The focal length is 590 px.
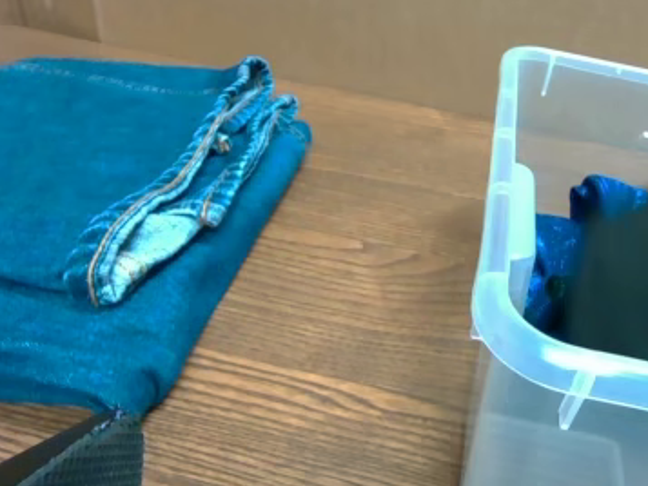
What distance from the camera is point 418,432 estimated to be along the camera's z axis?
0.285 meters

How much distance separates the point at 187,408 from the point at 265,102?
253 millimetres

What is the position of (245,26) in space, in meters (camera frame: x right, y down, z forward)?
(-0.078, -0.224, 0.628)

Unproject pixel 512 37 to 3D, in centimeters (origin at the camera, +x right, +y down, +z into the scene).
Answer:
(18.3, -20.1, 55.0)

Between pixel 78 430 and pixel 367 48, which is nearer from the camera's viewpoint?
pixel 78 430

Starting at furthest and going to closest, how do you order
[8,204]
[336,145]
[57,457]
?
[336,145], [8,204], [57,457]

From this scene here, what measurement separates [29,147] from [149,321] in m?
0.189

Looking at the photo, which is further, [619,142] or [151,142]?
[151,142]

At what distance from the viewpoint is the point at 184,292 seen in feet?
1.017

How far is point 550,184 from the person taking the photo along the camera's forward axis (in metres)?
0.394

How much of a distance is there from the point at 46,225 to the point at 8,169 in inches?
3.08

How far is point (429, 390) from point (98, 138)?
0.908ft

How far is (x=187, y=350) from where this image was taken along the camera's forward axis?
309 millimetres

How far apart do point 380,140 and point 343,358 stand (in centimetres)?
27.2

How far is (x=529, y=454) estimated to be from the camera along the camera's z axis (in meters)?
0.185

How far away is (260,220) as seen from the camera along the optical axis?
39.6cm

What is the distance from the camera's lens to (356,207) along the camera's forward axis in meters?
0.447

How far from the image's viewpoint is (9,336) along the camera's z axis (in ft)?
0.880

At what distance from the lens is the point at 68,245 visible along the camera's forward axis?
31.1cm

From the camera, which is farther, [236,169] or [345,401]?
[236,169]

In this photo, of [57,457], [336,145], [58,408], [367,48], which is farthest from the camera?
[367,48]

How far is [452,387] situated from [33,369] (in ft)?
0.631

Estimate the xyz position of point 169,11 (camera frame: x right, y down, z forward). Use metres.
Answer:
(-0.157, -0.241, 0.645)
